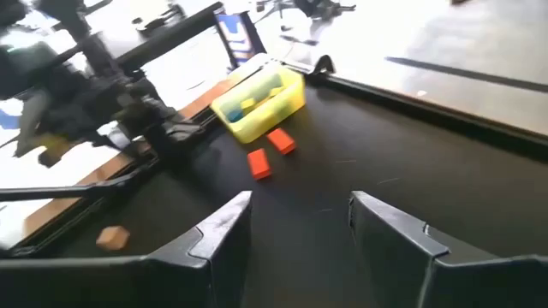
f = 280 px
Check whether the distance from the camera to point (141, 63) is below 120cm.
A. No
B. Yes
-> B.
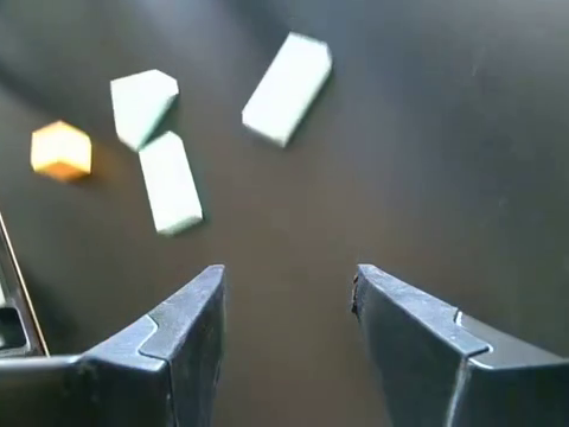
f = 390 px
Check whether the distance from the camera to point (116, 34) is below 23cm.
A. Yes
B. No
-> B.
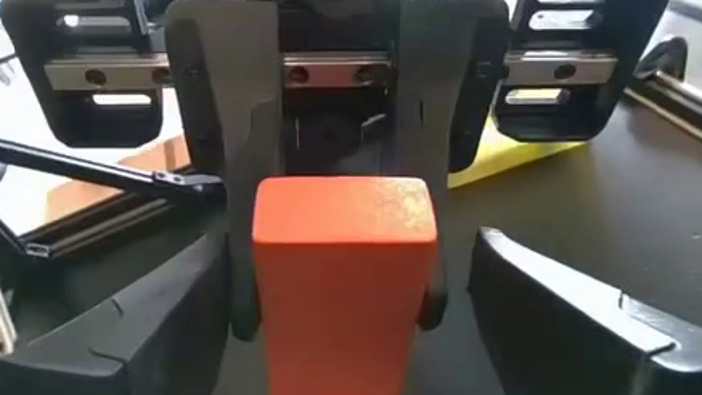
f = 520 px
Check whether the distance from the camera to point (132, 183) is below 80cm.
A. No
B. Yes
-> B.
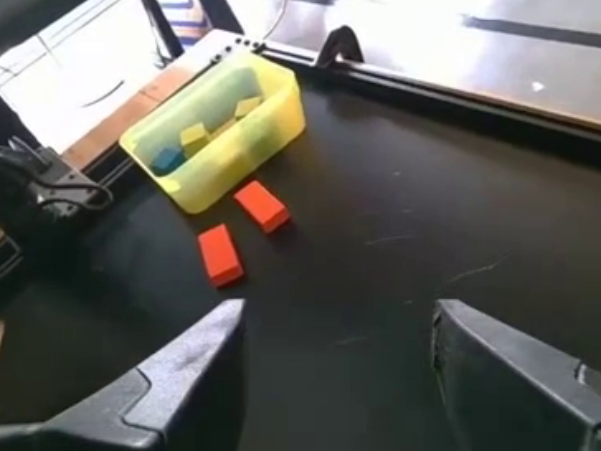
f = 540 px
Check whether the distance from the camera to point (238, 281) is below 89cm.
A. Yes
B. No
-> A.
